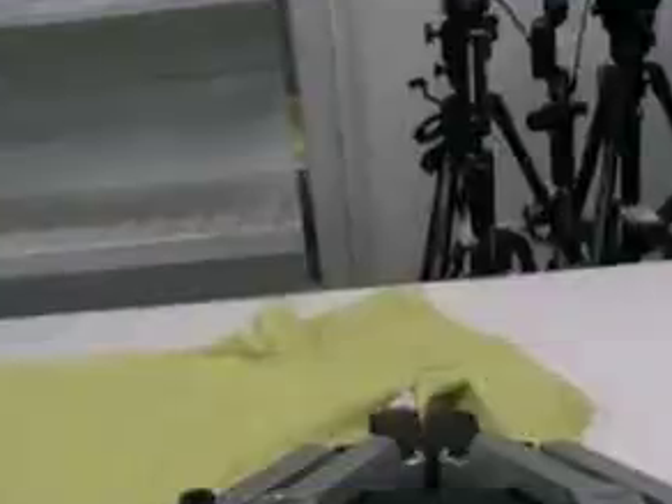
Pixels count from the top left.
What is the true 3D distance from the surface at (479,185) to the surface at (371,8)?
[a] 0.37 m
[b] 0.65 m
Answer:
[b] 0.65 m
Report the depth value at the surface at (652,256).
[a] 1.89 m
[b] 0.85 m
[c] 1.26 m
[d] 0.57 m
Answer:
[c] 1.26 m
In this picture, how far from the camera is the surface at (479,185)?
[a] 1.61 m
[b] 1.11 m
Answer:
[b] 1.11 m
